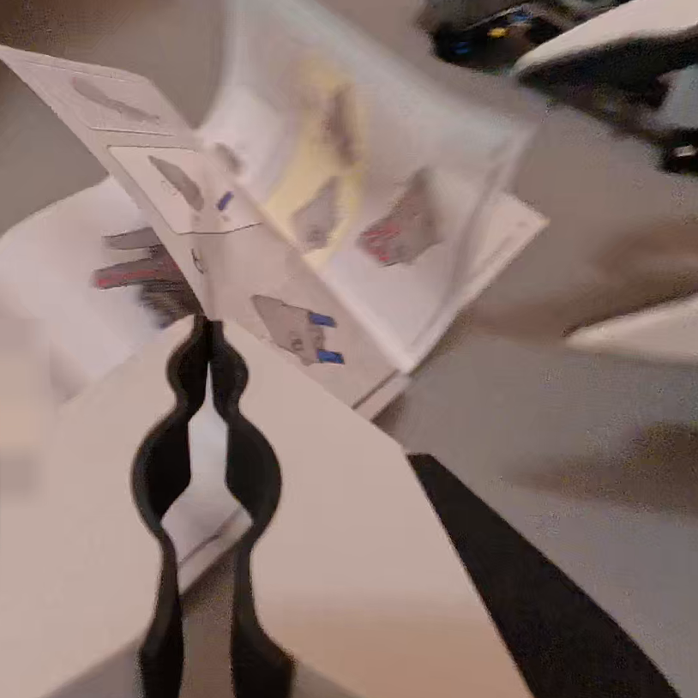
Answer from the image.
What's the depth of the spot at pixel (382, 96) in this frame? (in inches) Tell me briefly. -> From where the picture was taken, the spot at pixel (382, 96) is about 9.4 in away.
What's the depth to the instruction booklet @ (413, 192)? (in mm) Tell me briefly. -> The instruction booklet @ (413, 192) lies at roughly 242 mm from the camera.
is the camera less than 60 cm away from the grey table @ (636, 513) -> yep
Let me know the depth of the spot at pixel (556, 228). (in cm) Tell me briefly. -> The spot at pixel (556, 228) appears at a camera distance of 31.0 cm.
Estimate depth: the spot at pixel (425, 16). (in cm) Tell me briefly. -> In this image, the depth of the spot at pixel (425, 16) is roughly 35.6 cm.
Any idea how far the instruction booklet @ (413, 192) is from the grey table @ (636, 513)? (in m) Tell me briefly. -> The straight-line distance between the instruction booklet @ (413, 192) and the grey table @ (636, 513) is 0.131 m.
